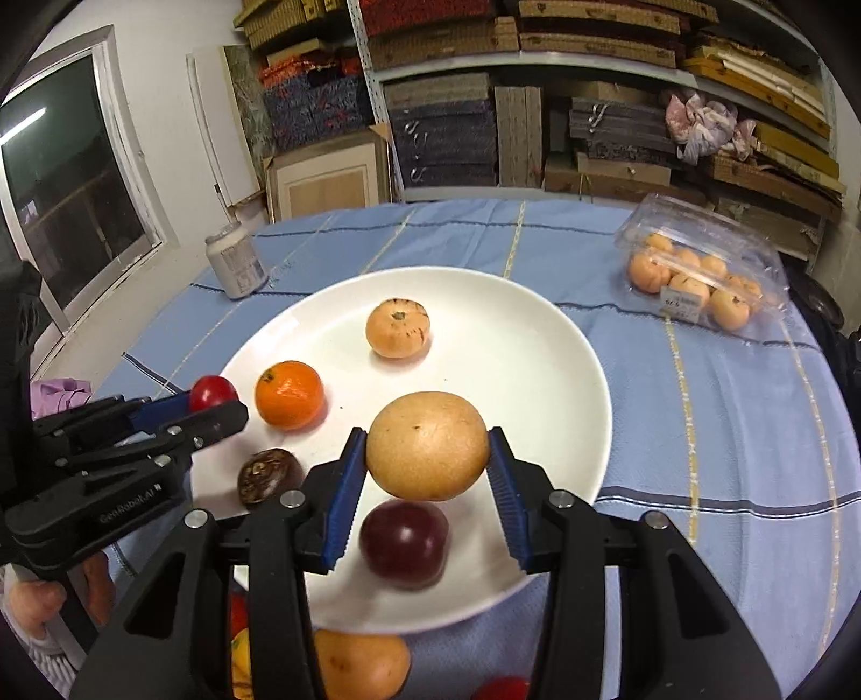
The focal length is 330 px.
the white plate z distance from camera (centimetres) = 22.3
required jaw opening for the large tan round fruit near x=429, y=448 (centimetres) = 4.2
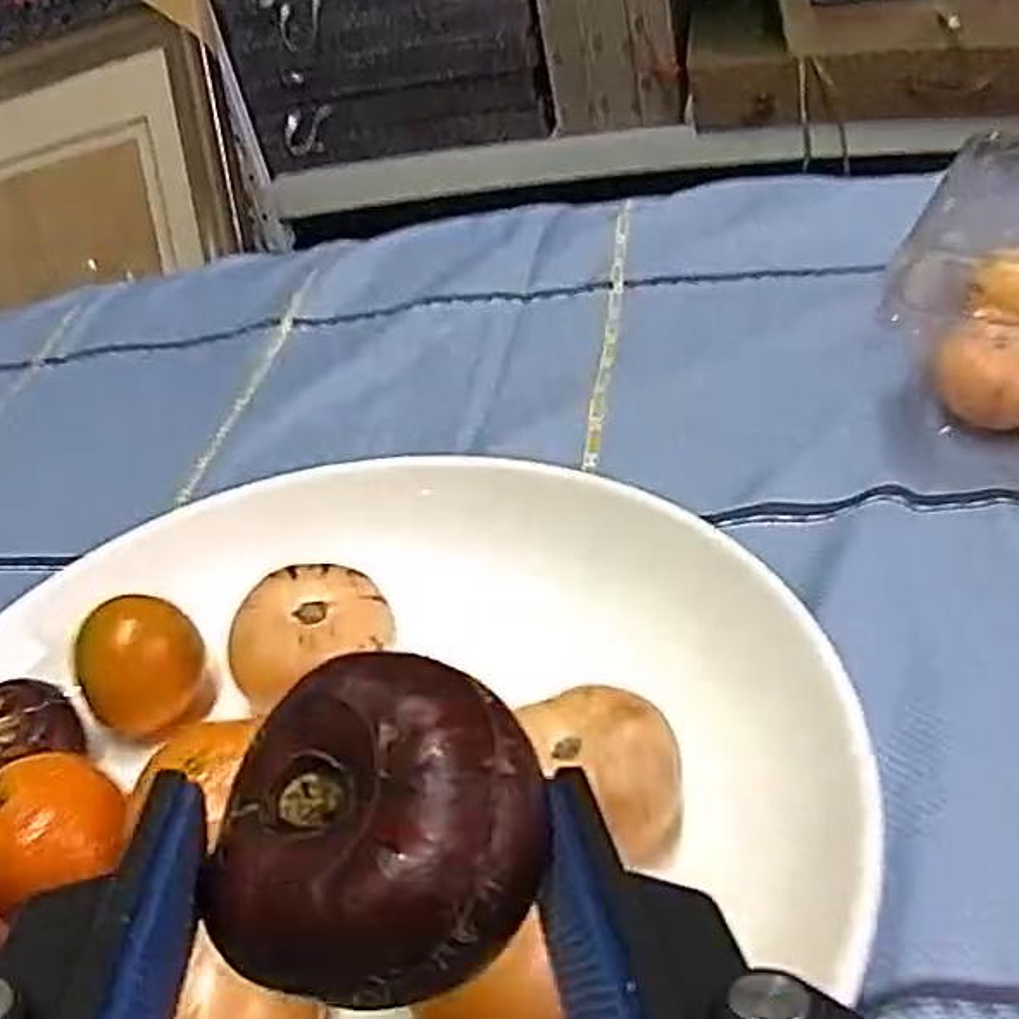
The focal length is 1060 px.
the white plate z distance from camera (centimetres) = 29.1
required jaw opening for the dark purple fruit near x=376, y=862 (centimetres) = 3.6
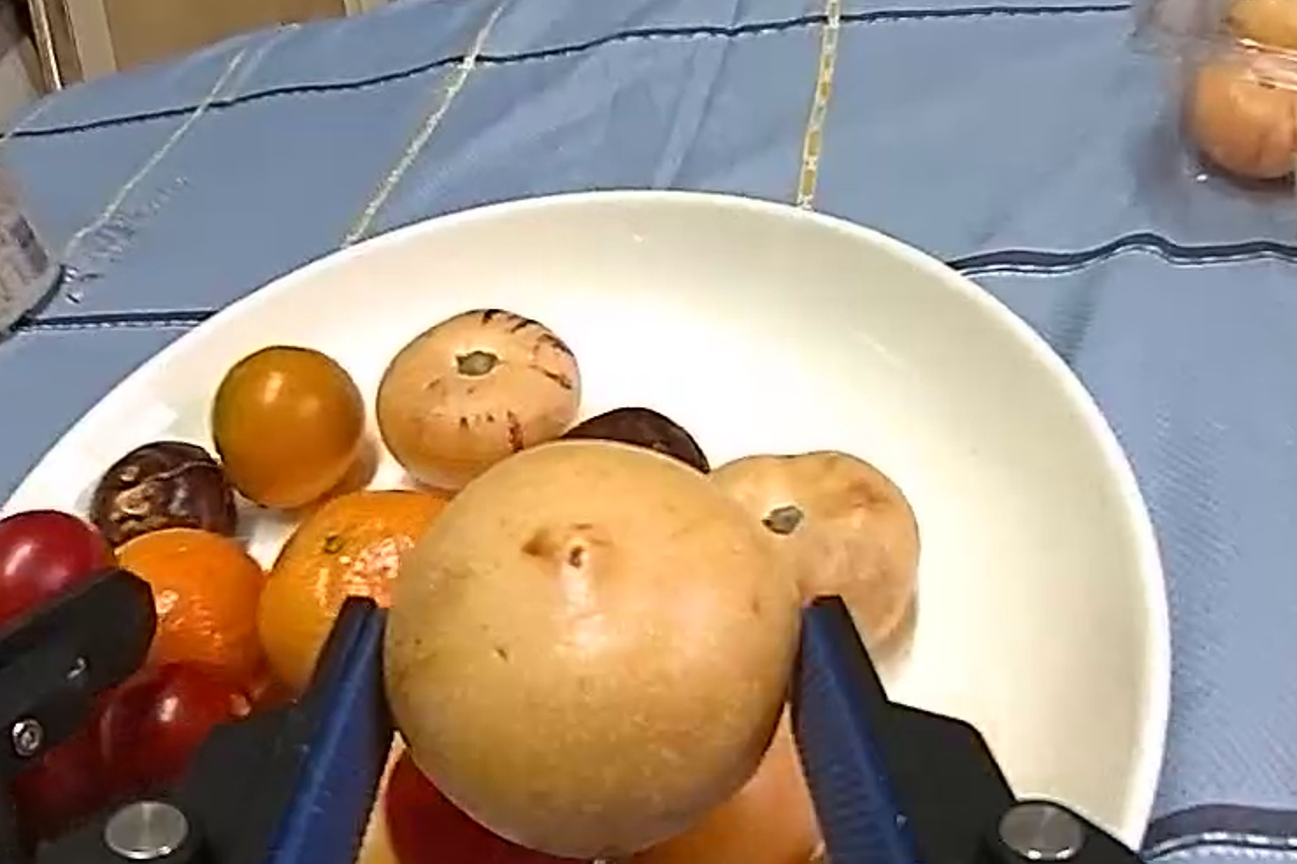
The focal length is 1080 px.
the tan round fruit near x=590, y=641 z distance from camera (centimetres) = 9.9
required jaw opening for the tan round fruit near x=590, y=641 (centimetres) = 4.2
